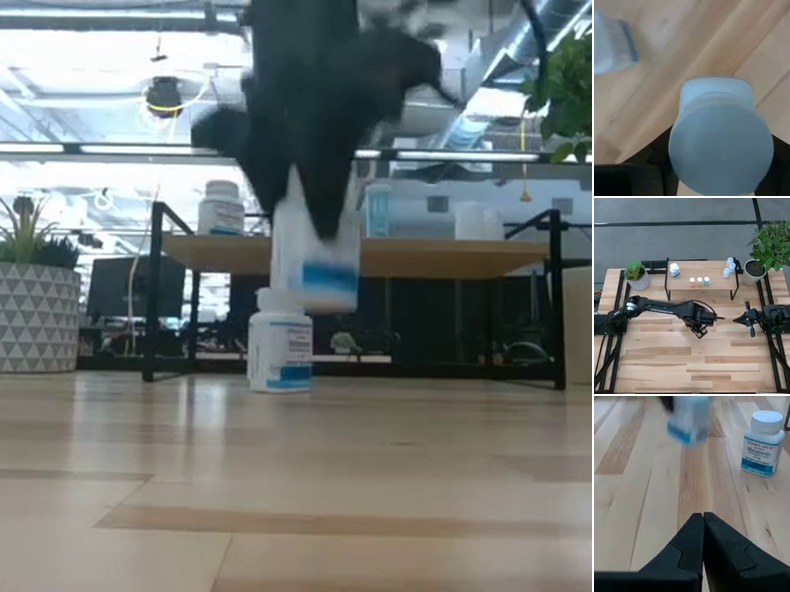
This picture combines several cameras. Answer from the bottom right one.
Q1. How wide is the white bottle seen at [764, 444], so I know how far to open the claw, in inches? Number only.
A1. 2.1

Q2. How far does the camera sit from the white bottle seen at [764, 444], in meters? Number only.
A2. 0.320

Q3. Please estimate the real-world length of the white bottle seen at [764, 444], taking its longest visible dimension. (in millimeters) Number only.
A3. 88

